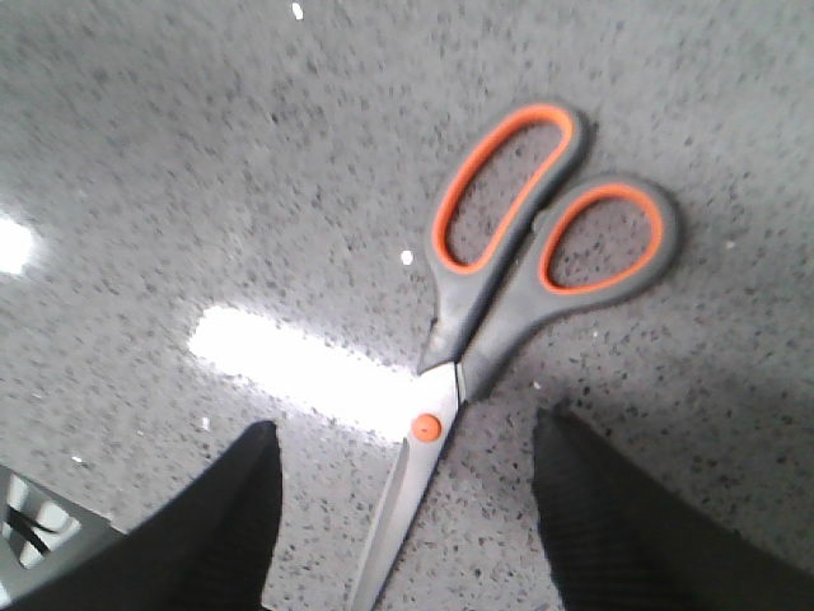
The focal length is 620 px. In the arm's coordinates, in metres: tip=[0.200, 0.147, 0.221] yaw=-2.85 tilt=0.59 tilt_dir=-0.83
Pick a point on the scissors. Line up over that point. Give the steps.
Scissors: at (499, 298)
Going straight down, the gripper lands at: (497, 427)
Offset right in the picture ~ 0.006 m
Offset up in the picture ~ 0.043 m
Picture right, in the arm's axes = (cos(yaw), sin(yaw)) = (cos(-2.85), sin(-2.85)) = (-0.958, -0.287)
Picture up, in the arm's axes = (-sin(yaw), cos(yaw)) = (0.287, -0.958)
Move = offset right * picture right + offset up * picture up = 0.006 * (-0.958, -0.287) + 0.043 * (0.287, -0.958) = (0.007, -0.043) m
Goal = tip + move = (0.200, 0.147) + (0.007, -0.043) = (0.207, 0.104) m
Length of the move = sqrt(0.007**2 + (-0.043)**2) = 0.044 m
Lined up already (within 0.02 m)? 0.044 >= 0.02, so no
